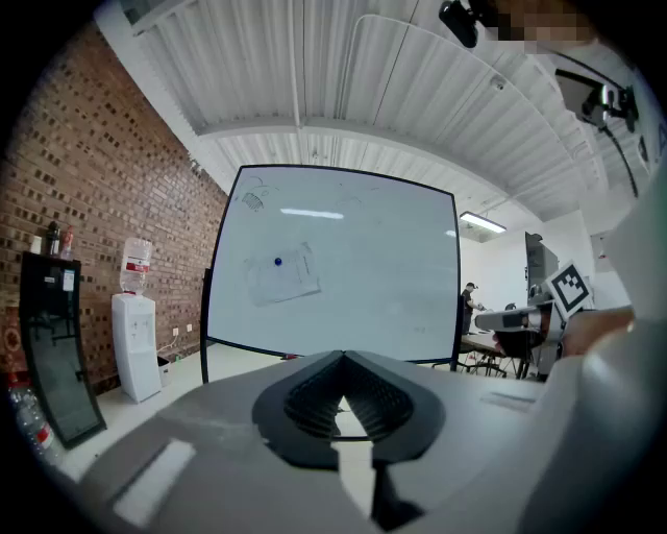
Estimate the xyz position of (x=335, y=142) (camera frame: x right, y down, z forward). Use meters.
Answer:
(-0.015, -1.426, 1.499)

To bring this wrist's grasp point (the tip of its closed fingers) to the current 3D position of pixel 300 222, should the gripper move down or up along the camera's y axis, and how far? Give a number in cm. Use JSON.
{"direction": "up", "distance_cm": 24.8}

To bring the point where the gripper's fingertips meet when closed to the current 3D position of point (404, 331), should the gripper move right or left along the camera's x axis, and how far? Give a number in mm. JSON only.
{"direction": "right", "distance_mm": 282}

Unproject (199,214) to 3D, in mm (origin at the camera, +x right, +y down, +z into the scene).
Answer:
(-1727, -685, 1561)

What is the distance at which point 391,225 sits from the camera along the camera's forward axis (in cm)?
66.4

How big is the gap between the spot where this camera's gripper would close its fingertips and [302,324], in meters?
0.530

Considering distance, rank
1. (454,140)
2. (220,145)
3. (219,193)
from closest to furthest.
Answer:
(454,140), (220,145), (219,193)

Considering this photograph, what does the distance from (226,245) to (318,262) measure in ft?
1.392

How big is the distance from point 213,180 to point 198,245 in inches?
36.81

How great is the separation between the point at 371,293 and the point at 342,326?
177 mm

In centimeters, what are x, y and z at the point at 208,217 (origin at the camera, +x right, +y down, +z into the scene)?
(-171.9, -68.9, 173.0)

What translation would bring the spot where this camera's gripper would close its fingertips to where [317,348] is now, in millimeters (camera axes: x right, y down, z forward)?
(-83, 266, 471)

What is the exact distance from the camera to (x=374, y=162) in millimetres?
1708

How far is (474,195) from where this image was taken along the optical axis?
5.952ft

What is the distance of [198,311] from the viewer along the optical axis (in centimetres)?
158.7

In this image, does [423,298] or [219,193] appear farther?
[219,193]

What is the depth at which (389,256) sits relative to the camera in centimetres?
64.6

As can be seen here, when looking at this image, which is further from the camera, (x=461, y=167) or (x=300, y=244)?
(x=461, y=167)

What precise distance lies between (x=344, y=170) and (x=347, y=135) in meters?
1.039

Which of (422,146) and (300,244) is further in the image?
(422,146)

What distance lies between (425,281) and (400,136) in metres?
1.595

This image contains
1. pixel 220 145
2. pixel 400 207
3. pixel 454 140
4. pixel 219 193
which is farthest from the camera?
pixel 219 193

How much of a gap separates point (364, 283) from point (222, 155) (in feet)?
8.330

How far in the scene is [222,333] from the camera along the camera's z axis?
1.861 feet

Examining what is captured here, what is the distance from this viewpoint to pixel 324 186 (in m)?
0.673

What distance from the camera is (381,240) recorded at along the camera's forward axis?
65.3 centimetres

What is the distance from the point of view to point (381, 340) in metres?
0.599
